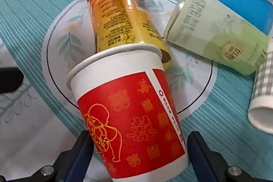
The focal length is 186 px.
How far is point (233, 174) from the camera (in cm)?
6.7
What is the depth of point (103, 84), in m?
0.093
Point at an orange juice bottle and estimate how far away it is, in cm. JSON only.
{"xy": [120, 13], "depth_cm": 14.0}
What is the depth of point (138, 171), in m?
0.087
